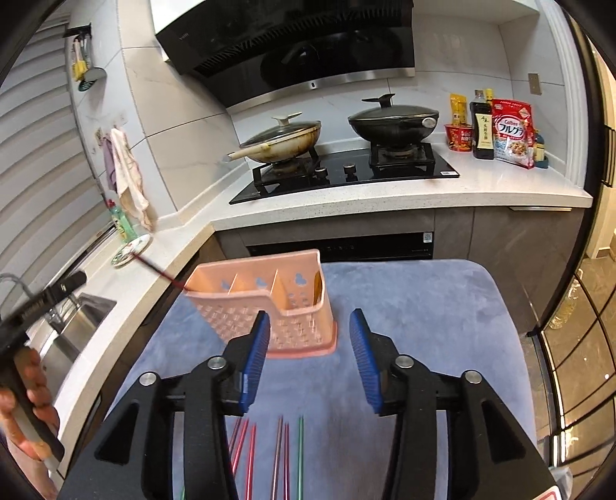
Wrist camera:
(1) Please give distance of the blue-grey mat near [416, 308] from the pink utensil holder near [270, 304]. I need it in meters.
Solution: approximately 0.237 m
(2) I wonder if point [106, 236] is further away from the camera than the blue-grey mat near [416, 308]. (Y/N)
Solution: Y
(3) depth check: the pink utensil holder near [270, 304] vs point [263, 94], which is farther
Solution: point [263, 94]
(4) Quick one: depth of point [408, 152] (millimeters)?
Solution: approximately 720 mm
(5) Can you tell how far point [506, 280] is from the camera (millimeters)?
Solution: approximately 619 mm
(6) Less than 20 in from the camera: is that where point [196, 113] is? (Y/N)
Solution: N
